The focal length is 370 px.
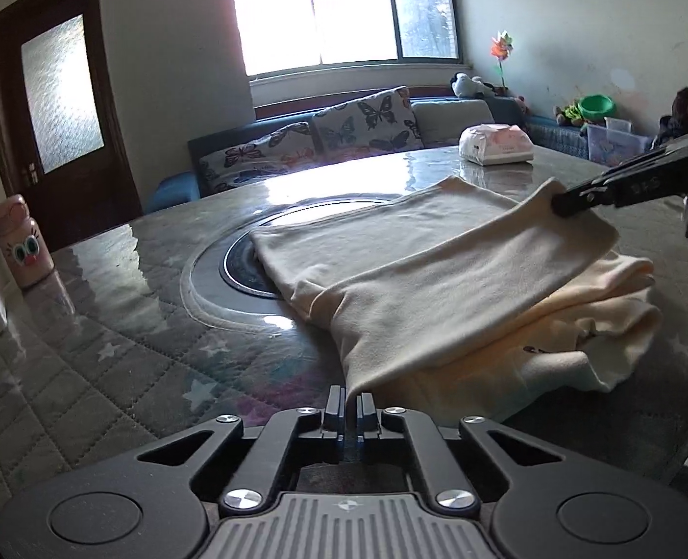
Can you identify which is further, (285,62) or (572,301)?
(285,62)

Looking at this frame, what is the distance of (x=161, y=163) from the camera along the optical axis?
1811mm

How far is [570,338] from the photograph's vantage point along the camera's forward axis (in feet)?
0.589

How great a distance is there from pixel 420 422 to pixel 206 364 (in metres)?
0.176

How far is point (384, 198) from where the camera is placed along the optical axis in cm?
47.3

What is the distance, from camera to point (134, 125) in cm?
167.5

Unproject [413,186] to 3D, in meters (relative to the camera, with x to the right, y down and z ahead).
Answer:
(0.100, -0.136, 0.511)

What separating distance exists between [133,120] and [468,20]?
9.465ft

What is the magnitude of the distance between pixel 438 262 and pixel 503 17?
10.483 feet

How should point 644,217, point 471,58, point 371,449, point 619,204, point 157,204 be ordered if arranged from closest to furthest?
1. point 371,449
2. point 619,204
3. point 644,217
4. point 157,204
5. point 471,58

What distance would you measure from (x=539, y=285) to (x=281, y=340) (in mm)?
166

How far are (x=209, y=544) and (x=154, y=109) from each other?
2.190 metres

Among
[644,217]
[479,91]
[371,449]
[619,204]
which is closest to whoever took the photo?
[371,449]

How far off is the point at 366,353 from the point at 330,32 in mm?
3086

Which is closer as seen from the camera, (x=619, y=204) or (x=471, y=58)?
(x=619, y=204)

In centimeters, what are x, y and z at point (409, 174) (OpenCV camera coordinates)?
(10.5, -17.0, 56.7)

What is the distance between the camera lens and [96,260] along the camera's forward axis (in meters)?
0.460

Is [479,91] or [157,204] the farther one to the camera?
[479,91]

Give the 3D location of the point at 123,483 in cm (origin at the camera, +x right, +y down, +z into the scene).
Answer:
(-4.4, 4.0, 5.4)

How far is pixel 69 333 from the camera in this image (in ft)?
0.945

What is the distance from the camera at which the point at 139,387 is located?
0.212 m

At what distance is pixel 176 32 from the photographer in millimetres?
1544

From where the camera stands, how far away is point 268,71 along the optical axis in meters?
2.442
